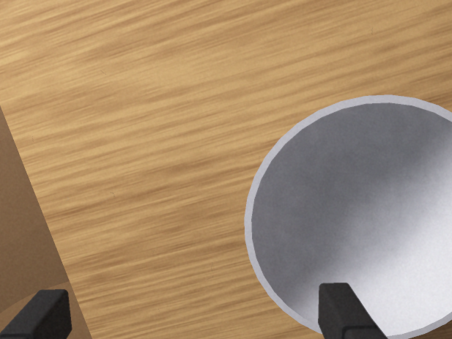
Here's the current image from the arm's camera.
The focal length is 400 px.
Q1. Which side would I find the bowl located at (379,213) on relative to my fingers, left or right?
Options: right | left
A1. right

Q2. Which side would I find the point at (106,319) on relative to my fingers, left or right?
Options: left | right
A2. left

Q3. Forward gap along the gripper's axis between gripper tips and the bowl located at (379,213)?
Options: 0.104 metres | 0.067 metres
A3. 0.067 metres

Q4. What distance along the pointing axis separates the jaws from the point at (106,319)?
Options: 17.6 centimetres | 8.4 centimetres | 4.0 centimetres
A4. 8.4 centimetres

